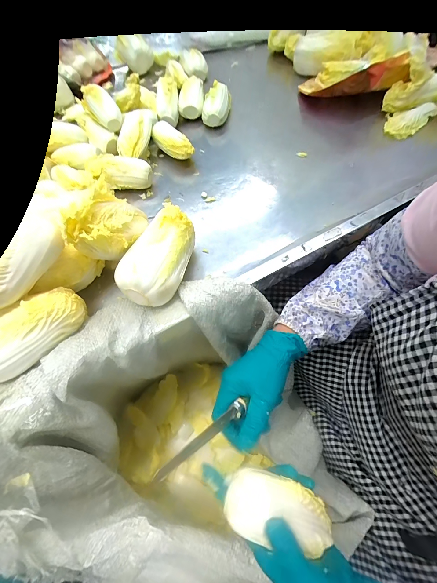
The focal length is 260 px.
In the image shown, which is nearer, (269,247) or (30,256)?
(30,256)

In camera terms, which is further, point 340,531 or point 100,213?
point 340,531

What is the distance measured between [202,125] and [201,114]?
0.020 meters

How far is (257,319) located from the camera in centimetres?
38.2

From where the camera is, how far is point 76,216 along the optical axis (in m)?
0.258

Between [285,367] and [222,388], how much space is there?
3.11 inches

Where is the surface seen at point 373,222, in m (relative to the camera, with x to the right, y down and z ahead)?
(0.222, -0.098, 0.367)

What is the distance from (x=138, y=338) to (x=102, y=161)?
1.080 ft

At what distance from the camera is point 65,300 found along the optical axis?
0.302 m

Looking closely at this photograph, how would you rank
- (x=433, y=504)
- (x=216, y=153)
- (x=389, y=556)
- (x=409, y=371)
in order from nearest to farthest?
(x=409, y=371), (x=433, y=504), (x=389, y=556), (x=216, y=153)

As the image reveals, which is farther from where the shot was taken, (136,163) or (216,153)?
(216,153)

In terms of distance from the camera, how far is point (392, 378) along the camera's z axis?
0.838 ft

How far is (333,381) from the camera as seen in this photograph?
41.6 cm

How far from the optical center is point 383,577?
0.345 m

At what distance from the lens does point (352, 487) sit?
1.349ft

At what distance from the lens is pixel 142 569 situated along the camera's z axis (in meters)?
0.289

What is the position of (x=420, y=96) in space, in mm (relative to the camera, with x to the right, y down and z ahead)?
(373, -360, 473)

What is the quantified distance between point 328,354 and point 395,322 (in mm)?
173

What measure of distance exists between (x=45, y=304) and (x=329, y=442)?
0.467m

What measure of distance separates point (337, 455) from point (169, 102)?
2.370 ft

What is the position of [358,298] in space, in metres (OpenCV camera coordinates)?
(0.180, 0.009, 0.331)

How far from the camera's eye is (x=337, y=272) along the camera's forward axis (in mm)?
352

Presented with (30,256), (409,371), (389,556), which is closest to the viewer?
(409,371)
